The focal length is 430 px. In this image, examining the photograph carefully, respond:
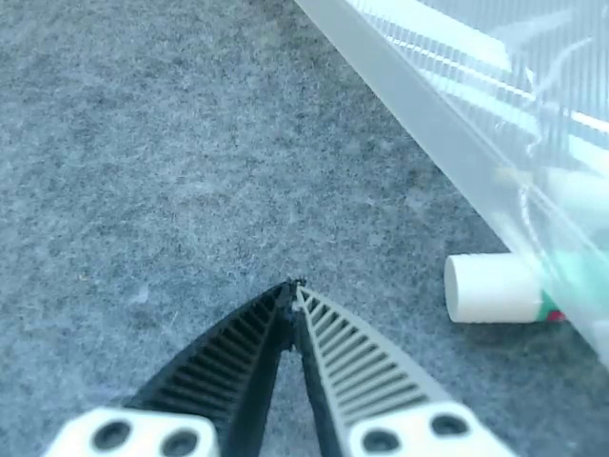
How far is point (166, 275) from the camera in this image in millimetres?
152

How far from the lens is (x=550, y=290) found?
117 mm

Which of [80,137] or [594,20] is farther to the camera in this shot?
[80,137]

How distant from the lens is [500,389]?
0.423ft

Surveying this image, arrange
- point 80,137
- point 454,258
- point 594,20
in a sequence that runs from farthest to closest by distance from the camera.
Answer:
point 80,137 > point 594,20 > point 454,258

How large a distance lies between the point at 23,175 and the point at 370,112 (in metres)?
0.137

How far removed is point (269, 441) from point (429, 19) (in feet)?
0.513

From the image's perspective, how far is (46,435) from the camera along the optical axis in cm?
14.5

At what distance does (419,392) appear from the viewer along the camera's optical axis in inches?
3.31

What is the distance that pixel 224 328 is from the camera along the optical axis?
0.354 ft

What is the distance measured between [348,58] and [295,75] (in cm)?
2.1

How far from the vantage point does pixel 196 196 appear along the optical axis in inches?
6.19

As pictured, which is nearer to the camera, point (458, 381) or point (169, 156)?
point (458, 381)

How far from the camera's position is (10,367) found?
0.153m

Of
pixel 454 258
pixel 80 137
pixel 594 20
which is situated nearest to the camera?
pixel 454 258

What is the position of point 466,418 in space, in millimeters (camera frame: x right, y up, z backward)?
(28, -32, -74)

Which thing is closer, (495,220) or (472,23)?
(495,220)

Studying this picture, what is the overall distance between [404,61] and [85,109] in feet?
0.414

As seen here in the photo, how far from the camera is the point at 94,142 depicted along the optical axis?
169 mm

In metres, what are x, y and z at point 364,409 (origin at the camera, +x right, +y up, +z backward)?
(0.012, -0.034, -0.081)

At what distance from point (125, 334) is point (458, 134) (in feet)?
0.436

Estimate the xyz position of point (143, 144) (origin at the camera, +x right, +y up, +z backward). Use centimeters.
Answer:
(-6.2, 3.3, -16.6)

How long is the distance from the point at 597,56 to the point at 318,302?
12.7cm
